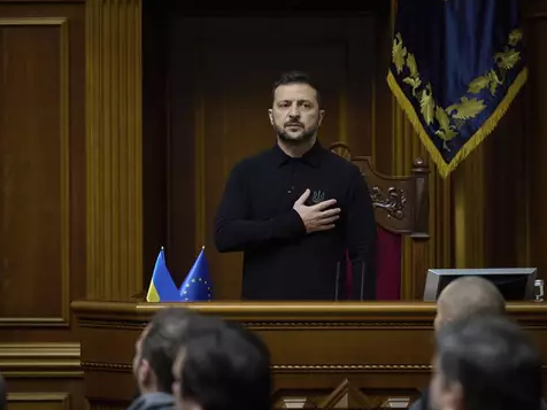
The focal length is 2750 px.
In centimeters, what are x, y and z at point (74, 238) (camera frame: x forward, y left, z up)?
(1234, 89, -15)

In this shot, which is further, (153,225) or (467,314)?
(153,225)

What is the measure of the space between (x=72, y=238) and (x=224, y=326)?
7200 millimetres

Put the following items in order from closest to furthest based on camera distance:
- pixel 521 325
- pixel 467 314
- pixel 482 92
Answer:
pixel 467 314, pixel 521 325, pixel 482 92

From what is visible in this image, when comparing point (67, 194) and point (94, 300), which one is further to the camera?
point (67, 194)

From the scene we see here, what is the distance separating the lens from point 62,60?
40.2ft

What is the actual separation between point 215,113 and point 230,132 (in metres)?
0.12

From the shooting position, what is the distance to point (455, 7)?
11436 mm

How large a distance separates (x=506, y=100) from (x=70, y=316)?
2.28 m

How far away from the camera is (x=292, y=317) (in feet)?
27.6

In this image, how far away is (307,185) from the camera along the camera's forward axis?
931 centimetres

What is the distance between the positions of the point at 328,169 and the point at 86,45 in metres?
3.10

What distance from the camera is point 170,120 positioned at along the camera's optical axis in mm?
13418

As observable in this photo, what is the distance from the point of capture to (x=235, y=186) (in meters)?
9.31

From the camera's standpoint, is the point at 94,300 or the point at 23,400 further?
the point at 23,400

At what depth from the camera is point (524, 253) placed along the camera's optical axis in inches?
502

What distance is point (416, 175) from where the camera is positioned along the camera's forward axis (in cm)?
1025

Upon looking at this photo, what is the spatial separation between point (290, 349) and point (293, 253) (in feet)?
2.46

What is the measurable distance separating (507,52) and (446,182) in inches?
45.6

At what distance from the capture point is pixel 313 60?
1345 centimetres

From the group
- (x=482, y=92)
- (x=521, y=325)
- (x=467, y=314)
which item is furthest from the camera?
(x=482, y=92)

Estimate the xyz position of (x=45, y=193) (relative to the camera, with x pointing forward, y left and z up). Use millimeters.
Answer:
(12336, 1023, 52)

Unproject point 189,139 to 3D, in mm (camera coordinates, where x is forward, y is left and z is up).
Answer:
(13458, 413, 320)
